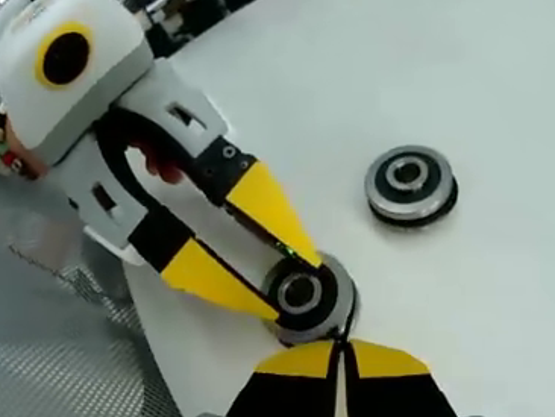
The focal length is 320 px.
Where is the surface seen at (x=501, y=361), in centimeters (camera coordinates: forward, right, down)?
(9.1, 8.1, 6.2)

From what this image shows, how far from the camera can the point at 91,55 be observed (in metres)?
0.10

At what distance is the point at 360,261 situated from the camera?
0.477ft

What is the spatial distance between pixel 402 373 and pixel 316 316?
48 millimetres

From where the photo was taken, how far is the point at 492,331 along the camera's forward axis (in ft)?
0.33

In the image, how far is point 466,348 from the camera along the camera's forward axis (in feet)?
0.33

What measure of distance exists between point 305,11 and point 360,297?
400 millimetres

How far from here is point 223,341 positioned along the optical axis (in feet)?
0.50

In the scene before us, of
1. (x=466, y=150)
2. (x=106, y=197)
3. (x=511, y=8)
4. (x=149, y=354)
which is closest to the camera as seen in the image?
(x=106, y=197)

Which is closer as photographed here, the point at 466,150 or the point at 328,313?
the point at 328,313

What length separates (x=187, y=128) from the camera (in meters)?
0.14

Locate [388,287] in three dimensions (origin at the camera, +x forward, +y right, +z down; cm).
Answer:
(13.2, 4.8, 3.5)

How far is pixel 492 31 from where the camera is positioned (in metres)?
0.20

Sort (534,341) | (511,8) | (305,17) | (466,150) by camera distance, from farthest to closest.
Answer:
(305,17) > (511,8) > (466,150) > (534,341)

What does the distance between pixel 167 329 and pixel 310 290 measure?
0.10 metres

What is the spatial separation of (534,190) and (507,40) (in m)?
0.16

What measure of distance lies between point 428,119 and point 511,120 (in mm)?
53

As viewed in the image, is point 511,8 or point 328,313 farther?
point 511,8

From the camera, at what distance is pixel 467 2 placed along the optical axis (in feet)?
0.81

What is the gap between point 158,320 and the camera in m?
0.18

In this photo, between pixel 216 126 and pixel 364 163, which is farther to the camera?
pixel 364 163

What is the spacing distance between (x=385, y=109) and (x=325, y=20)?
0.694 ft

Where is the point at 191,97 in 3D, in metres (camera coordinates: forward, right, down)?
(0.138, -0.041, -0.049)
